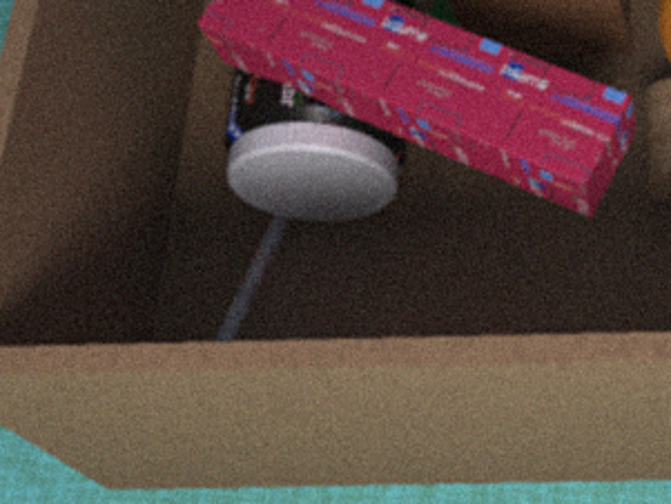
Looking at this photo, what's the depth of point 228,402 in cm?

47.5 centimeters

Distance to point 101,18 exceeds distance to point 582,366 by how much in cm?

16.5 centimeters

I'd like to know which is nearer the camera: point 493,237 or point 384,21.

point 384,21

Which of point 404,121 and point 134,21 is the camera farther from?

point 134,21

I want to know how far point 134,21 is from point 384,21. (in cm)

14.3 centimeters

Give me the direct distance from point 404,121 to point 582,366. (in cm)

16.0 centimeters

